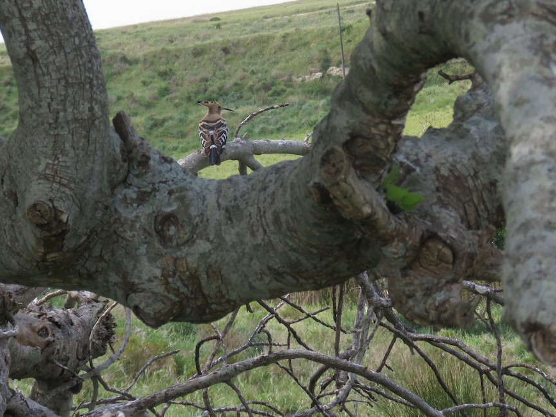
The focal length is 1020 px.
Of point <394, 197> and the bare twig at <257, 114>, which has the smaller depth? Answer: point <394, 197>
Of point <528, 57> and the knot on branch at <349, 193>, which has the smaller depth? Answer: point <528, 57>
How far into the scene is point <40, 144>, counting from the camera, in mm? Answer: 2024
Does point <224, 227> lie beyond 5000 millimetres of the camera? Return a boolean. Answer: false
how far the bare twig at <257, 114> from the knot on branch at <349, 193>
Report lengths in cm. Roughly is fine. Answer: 176
